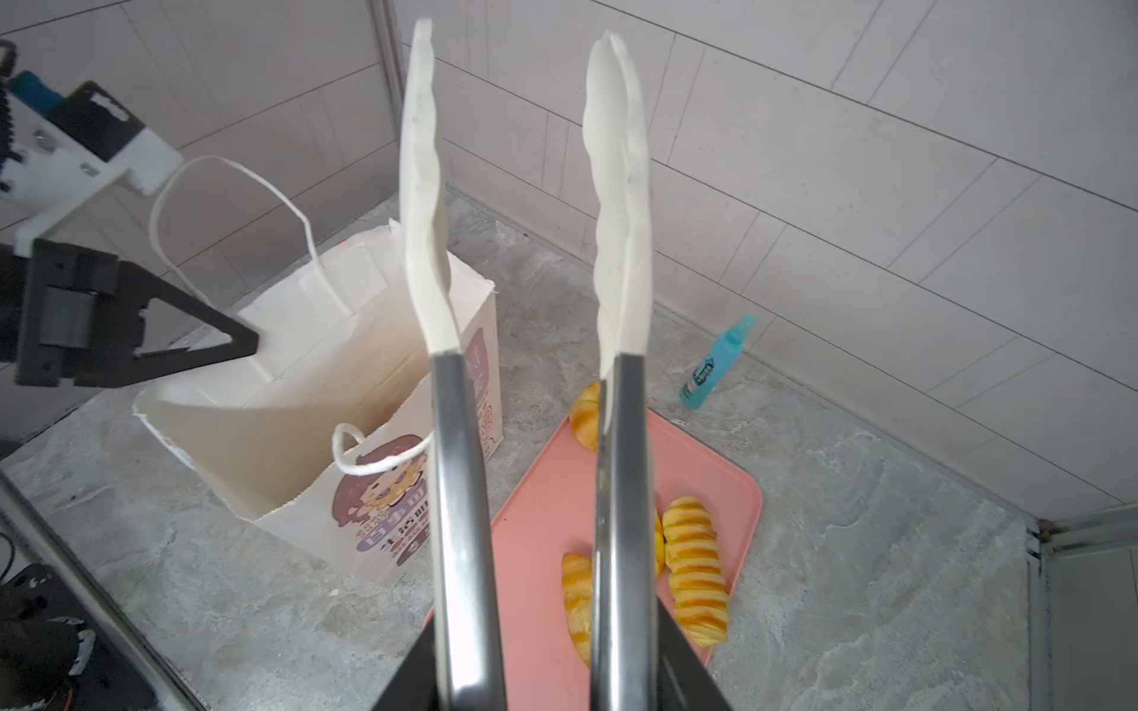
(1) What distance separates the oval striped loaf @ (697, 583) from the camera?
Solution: Roughly 42.2 cm.
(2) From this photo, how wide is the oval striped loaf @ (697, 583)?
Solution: Roughly 5.8 cm.
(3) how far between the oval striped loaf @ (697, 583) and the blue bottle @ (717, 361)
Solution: Roughly 24.5 cm.
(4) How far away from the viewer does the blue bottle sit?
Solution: Roughly 50.6 cm.
